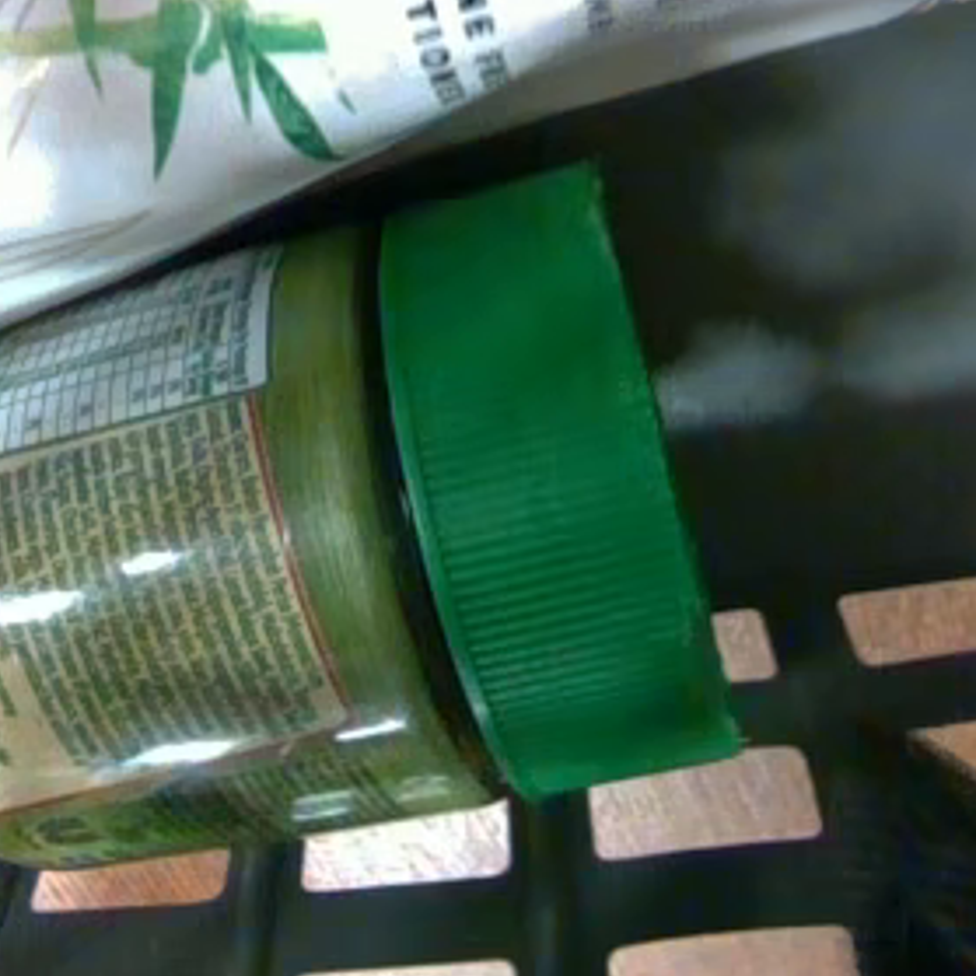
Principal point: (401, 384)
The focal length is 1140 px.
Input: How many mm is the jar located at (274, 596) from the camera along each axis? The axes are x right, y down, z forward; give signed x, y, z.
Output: (-11, 18, 99)
